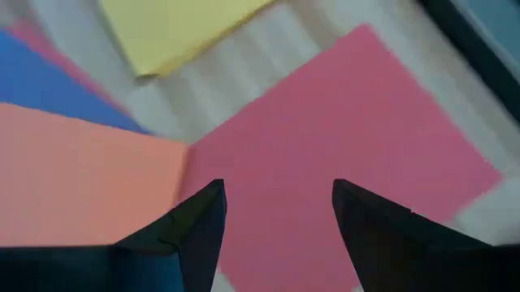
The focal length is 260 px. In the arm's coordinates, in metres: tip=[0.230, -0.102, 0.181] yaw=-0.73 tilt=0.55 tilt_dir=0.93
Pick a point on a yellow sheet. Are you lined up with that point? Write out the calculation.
Yellow sheet: at (166, 29)
Spot straight below the gripper: (277, 194)
Offset right in the image ≈ -0.134 m
Offset up in the image ≈ 0.199 m
Image right, in the arm's axes = (cos(yaw), sin(yaw)) = (cos(-0.73), sin(-0.73)) = (0.745, -0.667)
Image up, in the arm's axes = (-sin(yaw), cos(yaw)) = (0.667, 0.745)
Move = offset right × image right + offset up × image up = -0.134 × (0.745, -0.667) + 0.199 × (0.667, 0.745) = (0.033, 0.238) m
Target = tip + move = (0.230, -0.102) + (0.033, 0.238) = (0.263, 0.136) m
Length of the move = √(0.033² + 0.238²) = 0.240 m
Lined up (within 0.02 m)? 0.240 ≥ 0.02, so no
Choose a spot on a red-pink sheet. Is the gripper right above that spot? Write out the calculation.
Red-pink sheet: at (347, 122)
Spot straight below the gripper: (277, 194)
Offset right in the image ≈ 0.080 m
Offset up in the image ≈ 0.080 m
Image right, in the arm's axes = (cos(yaw), sin(yaw)) = (cos(-0.73), sin(-0.73)) = (0.745, -0.667)
Image up, in the arm's axes = (-sin(yaw), cos(yaw)) = (0.667, 0.745)
Move = offset right × image right + offset up × image up = 0.080 × (0.745, -0.667) + 0.080 × (0.667, 0.745) = (0.113, 0.006) m
Target = tip + move = (0.230, -0.102) + (0.113, 0.006) = (0.343, -0.096) m
Length of the move = √(0.113² + 0.006²) = 0.113 m
Lined up (within 0.02 m)? 0.113 ≥ 0.02, so no
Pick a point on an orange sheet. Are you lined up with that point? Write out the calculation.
Orange sheet: at (91, 174)
Spot straight below the gripper: (277, 194)
Offset right in the image ≈ -0.217 m
Offset up in the image ≈ 0.021 m
Image right, in the arm's axes = (cos(yaw), sin(yaw)) = (cos(-0.73), sin(-0.73)) = (0.745, -0.667)
Image up, in the arm's axes = (-sin(yaw), cos(yaw)) = (0.667, 0.745)
Move = offset right × image right + offset up × image up = -0.217 × (0.745, -0.667) + 0.021 × (0.667, 0.745) = (-0.148, 0.160) m
Target = tip + move = (0.230, -0.102) + (-0.148, 0.160) = (0.082, 0.058) m
Length of the move = √((-0.148)² + 0.160²) = 0.218 m
Lined up (within 0.02 m)? 0.218 ≥ 0.02, so no
